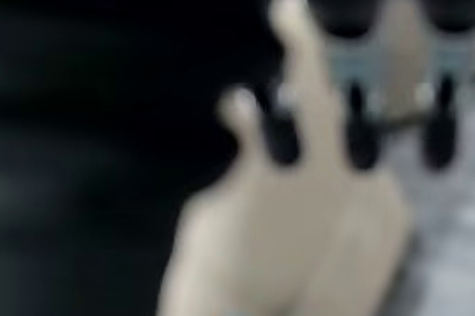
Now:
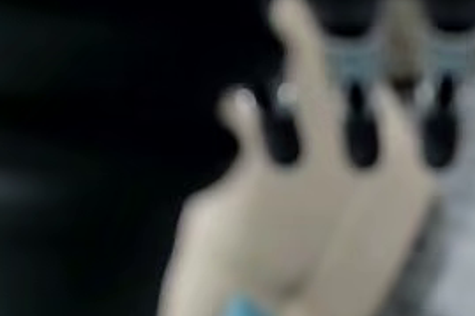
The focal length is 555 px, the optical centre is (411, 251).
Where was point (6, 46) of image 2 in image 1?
on the gripper
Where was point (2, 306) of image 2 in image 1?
on the gripper
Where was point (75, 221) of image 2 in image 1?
on the gripper
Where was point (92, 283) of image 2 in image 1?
on the gripper
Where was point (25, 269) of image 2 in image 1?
on the gripper
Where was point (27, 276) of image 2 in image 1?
on the gripper
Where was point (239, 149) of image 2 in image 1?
on the gripper
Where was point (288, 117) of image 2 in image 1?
on the gripper
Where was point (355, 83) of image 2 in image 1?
on the gripper
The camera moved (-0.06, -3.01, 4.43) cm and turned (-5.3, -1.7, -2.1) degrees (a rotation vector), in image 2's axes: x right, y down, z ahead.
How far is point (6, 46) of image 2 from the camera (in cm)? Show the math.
Same point in image 1: it moves with the camera, so can't triangulate
Estimated depth ≈ 5.6 cm
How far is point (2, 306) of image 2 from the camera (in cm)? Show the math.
Same point in image 1: it moves with the camera, so can't triangulate
Estimated depth ≈ 7.7 cm
